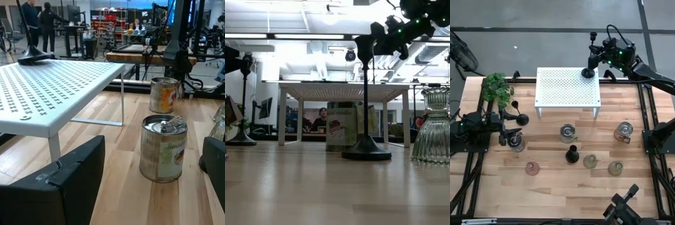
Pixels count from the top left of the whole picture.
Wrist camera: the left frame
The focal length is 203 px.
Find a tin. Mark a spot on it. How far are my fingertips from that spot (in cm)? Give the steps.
Where the fingertips would meet: at (156, 149), depth ≈ 11.0 cm
Tin: at (164, 147), depth ≈ 30.5 cm
Ahead = object depth - fingertip depth = 30.5 - 11.0 = 19.5 cm
Right of the fingertips ≈ 3.0 cm
Down from the fingertips ≈ 3.1 cm
Total distance = √(ahead² + right² + down²) = √(19.5² + 3.0² + 3.1²) = 20.0 cm
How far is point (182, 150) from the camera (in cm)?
32.2
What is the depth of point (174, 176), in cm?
33.2
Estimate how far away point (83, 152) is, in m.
0.08
